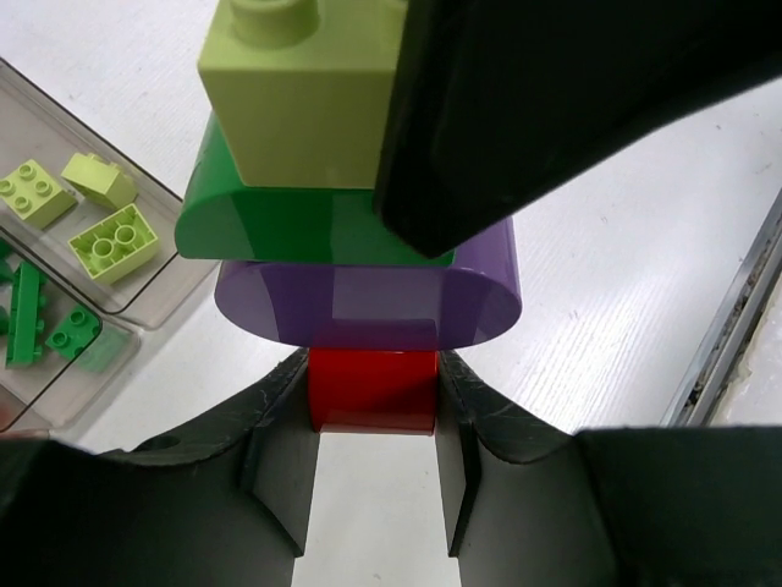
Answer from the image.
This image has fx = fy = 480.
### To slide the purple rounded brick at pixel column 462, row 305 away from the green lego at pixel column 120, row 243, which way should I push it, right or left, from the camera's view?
right

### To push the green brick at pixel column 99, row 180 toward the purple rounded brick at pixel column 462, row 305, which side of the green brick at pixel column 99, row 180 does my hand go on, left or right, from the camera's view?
left

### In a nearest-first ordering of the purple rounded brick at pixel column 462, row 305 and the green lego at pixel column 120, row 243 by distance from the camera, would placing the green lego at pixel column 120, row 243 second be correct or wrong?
correct

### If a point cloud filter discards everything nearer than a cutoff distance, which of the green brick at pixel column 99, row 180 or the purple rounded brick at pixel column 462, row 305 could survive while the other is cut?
the green brick

